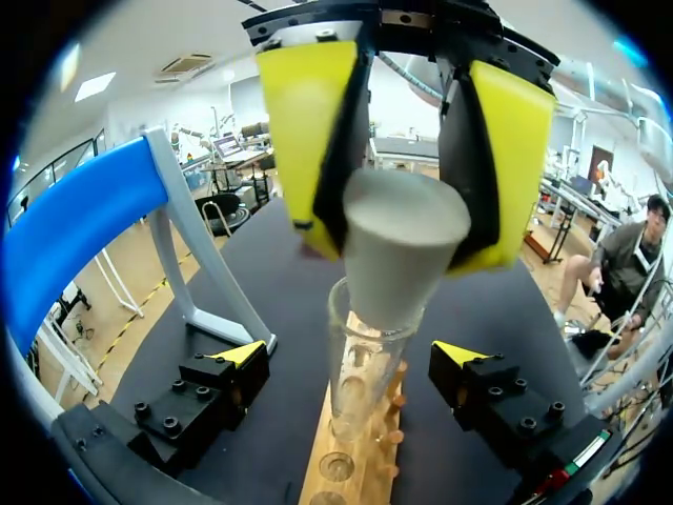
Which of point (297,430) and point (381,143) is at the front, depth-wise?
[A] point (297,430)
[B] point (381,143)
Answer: A
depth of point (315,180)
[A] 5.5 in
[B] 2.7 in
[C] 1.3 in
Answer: B
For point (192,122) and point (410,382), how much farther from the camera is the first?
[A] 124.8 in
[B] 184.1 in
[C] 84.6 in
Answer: A
